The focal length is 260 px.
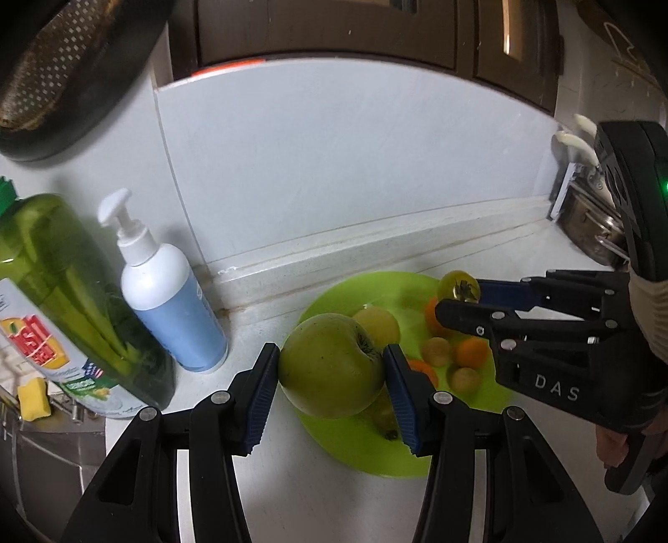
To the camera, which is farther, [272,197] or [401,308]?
[401,308]

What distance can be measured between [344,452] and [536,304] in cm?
16.9

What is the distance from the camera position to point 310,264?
29.3 cm

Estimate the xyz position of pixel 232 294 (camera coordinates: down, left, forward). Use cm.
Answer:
(1.2, 11.3, 27.8)

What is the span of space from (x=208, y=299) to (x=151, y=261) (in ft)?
0.421

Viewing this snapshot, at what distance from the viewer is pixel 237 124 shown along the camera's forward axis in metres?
0.174

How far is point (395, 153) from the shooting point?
24.8 centimetres

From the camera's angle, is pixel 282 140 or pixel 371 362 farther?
pixel 282 140

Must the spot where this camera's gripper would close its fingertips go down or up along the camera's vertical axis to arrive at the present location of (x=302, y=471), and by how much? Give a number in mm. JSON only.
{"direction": "down", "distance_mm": 117}

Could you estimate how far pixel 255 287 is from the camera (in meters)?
0.284

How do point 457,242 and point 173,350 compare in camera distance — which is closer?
point 173,350

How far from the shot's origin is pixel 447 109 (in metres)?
0.224

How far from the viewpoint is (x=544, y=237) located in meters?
0.402

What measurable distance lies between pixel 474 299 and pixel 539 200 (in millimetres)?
514

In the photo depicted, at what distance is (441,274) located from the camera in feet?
1.067

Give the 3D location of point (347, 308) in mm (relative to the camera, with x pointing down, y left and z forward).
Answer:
(26, -18, 271)

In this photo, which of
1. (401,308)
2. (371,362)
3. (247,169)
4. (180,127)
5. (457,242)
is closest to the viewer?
(371,362)

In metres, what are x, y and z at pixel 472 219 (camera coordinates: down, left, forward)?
(-0.102, -0.223, 0.352)

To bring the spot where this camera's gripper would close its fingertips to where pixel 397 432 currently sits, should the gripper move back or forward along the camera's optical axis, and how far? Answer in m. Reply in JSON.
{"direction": "forward", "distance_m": 0.037}

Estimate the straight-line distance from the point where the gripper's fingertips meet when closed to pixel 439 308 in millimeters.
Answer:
72

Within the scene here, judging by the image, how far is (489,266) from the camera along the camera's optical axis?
33.6 centimetres

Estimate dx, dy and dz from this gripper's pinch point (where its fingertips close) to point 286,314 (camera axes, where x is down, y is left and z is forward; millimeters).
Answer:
(0, 50, 155)

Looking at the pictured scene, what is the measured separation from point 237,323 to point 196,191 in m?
0.151

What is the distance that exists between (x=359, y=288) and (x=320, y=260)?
0.180ft

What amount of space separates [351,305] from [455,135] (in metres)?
0.248

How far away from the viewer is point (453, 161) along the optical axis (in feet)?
0.924

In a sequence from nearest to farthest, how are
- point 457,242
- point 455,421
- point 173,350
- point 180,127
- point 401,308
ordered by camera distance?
point 455,421, point 180,127, point 173,350, point 401,308, point 457,242
